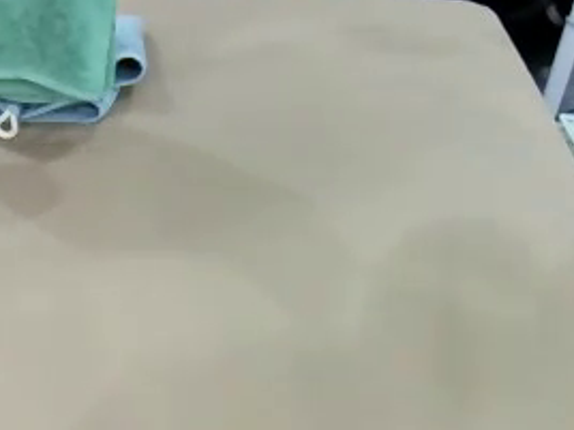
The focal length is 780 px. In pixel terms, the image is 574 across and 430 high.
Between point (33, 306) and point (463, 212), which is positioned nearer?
point (33, 306)

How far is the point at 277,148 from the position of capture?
0.68 metres

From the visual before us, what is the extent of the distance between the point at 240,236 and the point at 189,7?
0.40 metres

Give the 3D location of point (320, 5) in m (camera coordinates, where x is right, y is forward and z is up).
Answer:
(0.041, 0.915, 0.254)

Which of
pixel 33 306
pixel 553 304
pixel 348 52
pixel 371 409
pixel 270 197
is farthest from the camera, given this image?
pixel 348 52

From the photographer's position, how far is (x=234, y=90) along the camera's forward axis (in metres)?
0.75

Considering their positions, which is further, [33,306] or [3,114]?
[3,114]

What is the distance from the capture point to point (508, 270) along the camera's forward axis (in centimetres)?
59.1

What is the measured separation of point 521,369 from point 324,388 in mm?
142

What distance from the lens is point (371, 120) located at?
2.387 ft

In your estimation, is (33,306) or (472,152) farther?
(472,152)

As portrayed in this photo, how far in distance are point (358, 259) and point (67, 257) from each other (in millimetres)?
218

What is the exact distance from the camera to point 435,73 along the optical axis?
2.658ft

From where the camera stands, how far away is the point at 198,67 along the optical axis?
782 millimetres

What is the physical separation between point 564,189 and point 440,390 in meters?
0.28

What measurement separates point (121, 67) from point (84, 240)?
0.23 meters

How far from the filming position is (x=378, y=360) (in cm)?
51.2

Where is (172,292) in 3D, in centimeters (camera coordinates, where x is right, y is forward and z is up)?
(-8.1, 54.4, -5.4)

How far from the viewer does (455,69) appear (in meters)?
0.82

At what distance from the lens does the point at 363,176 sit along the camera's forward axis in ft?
2.17

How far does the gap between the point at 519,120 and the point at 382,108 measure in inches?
5.56

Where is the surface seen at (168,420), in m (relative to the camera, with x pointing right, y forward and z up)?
(-0.073, 0.461, -0.125)

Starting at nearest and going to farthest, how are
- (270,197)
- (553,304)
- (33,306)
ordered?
(33,306) → (553,304) → (270,197)
